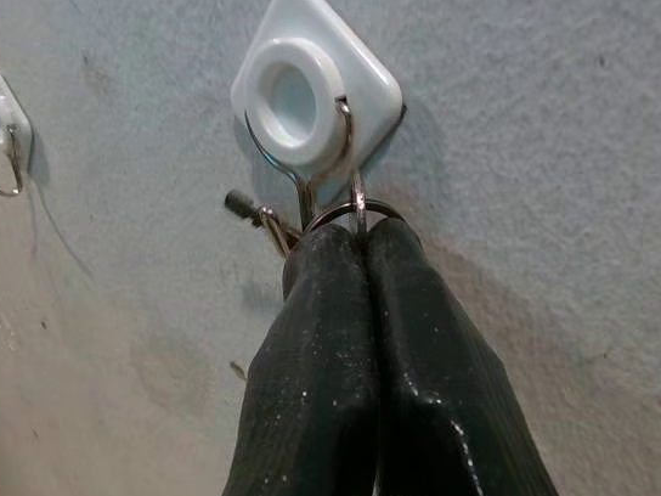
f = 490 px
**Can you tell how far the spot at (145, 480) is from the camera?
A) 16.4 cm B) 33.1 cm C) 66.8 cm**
B

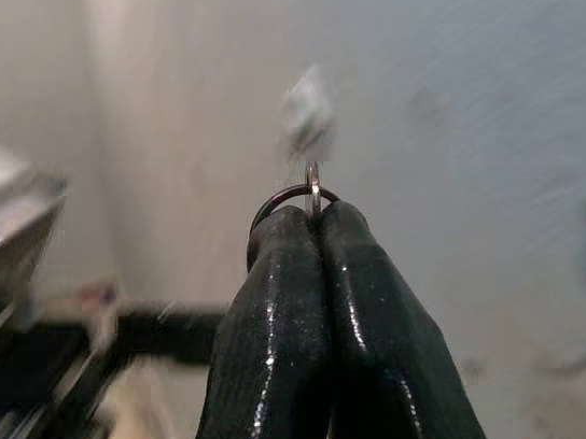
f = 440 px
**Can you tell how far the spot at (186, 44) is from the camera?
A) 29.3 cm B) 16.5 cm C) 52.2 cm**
C

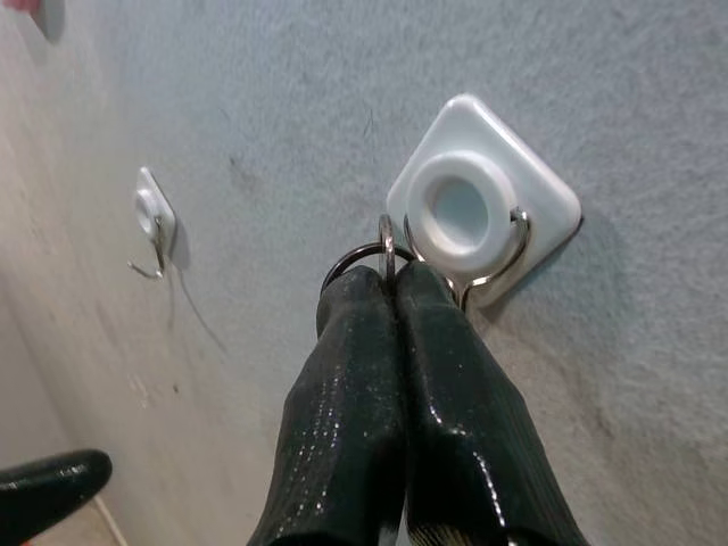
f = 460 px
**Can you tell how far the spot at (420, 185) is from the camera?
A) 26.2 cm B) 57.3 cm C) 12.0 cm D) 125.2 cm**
C

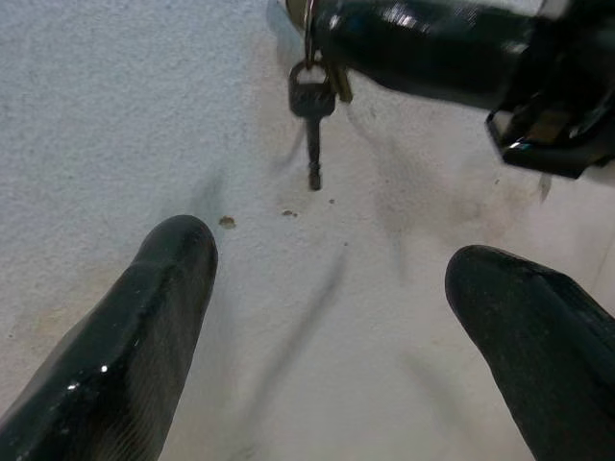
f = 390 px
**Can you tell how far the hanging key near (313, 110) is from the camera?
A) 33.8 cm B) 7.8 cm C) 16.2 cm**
C

